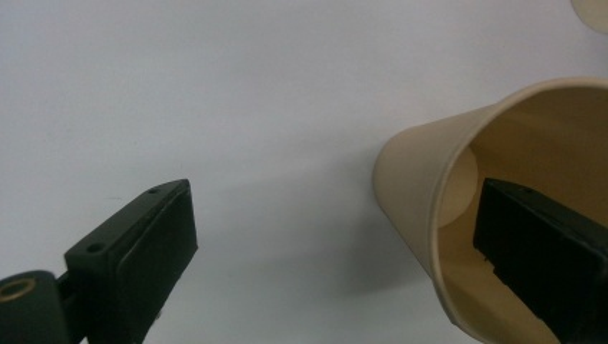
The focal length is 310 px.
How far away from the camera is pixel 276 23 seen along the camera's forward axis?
144 millimetres

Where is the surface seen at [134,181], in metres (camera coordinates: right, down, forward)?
(-0.082, 0.004, 0.150)

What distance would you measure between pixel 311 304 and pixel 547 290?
0.12 m

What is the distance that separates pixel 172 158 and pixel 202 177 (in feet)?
0.06

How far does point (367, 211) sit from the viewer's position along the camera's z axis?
0.16m

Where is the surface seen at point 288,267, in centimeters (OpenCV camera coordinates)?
(-0.8, 5.0, 16.3)

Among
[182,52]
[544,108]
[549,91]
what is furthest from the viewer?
[182,52]

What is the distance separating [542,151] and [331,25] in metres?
0.10

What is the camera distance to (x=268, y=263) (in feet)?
0.53

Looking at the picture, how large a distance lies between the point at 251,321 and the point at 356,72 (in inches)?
5.50

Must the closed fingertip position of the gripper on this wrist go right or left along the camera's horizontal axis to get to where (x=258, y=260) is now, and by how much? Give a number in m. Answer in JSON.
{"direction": "left", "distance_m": 0.033}

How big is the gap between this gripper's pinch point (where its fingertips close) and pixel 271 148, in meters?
0.05

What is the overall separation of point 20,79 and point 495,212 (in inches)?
7.75

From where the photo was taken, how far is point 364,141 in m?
0.15

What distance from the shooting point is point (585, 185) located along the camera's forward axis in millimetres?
107

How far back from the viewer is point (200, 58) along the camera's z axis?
144mm

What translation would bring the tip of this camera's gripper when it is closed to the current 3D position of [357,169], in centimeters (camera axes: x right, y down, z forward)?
(1.7, -0.9, 4.4)

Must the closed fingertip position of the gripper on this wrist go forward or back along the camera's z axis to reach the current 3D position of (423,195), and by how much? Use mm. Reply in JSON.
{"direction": "back", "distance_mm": 31}

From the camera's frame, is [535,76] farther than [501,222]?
Yes

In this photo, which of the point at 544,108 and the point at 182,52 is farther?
the point at 182,52

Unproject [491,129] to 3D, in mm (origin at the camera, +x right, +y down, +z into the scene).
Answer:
(81, -18, 133)

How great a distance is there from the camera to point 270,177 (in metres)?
0.15

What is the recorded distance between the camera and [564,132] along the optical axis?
10.4 cm

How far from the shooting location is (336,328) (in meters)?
0.17

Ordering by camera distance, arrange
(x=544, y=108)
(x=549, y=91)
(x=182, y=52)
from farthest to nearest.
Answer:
(x=182, y=52), (x=544, y=108), (x=549, y=91)

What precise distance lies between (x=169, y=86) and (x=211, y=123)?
0.99 inches

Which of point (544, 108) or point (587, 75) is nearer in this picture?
point (544, 108)
